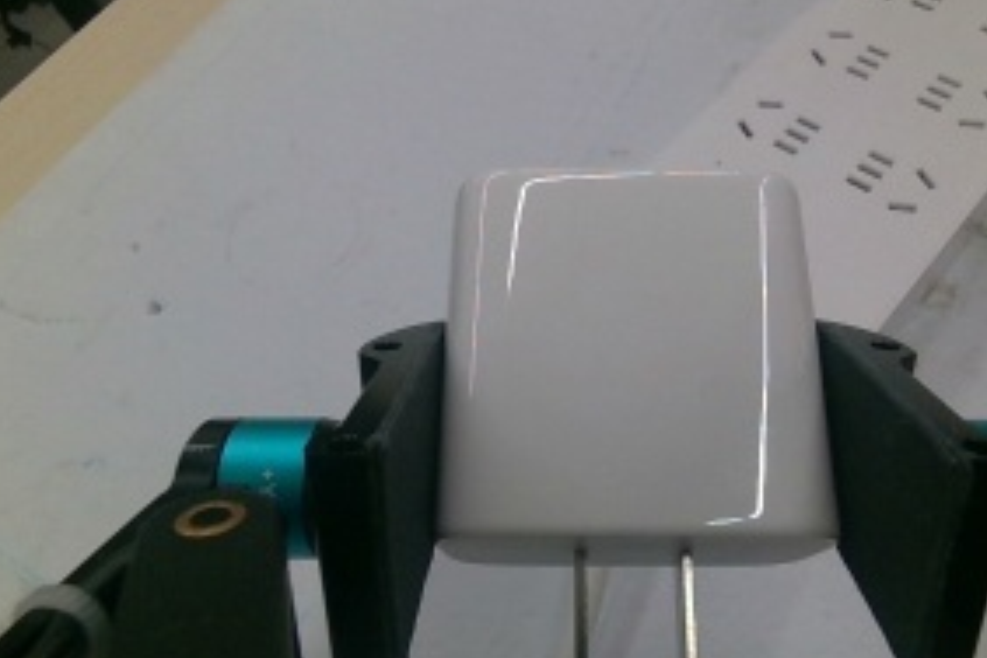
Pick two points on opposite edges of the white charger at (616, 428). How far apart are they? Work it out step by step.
True span ≈ 4.7 cm
Edge pixels: (442, 428), (824, 428)
Span in the image = 824 - 442 = 382 px
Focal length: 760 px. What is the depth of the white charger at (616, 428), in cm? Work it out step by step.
Distance = focal length × true span / span in the image = 760 × 4.7 / 382 = 9.4 cm
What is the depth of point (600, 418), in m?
0.093
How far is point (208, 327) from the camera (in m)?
0.259
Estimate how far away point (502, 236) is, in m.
0.102
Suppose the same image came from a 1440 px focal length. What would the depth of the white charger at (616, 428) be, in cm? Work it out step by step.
Distance = focal length × true span / span in the image = 1440 × 4.7 / 382 = 17.7 cm
